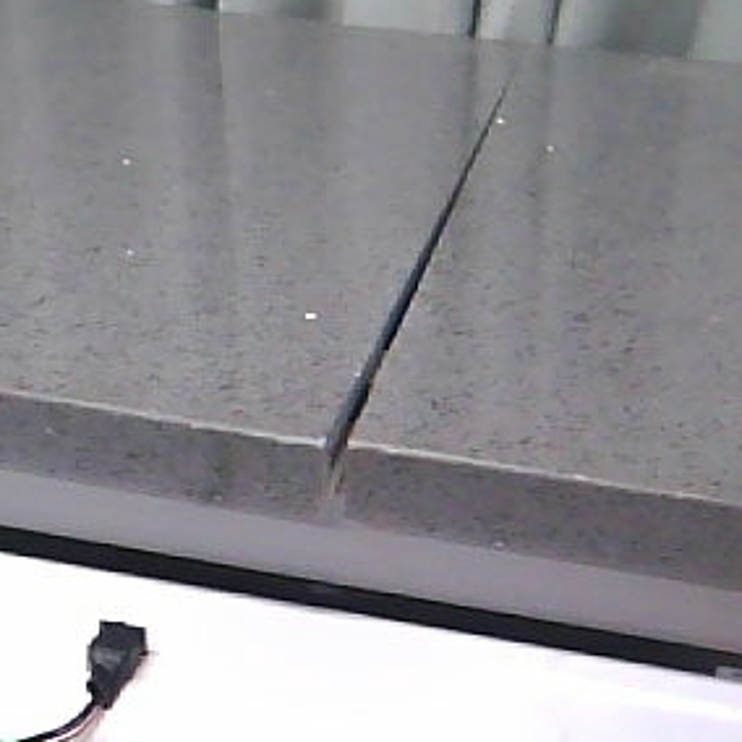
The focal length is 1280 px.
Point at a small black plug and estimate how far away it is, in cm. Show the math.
Location: (121, 646)
Edges: (94, 696), (129, 625)
Size in the image = √((129 − 94)² + (696 − 625)²) = 79 px
Physical size ≈ 3.5 cm
Depth = focal length × physical size / size in the image = 1280 × 3.5 / 79 = 56.7 cm
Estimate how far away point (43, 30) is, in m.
0.982
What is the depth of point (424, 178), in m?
0.766
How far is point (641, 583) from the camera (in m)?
0.549
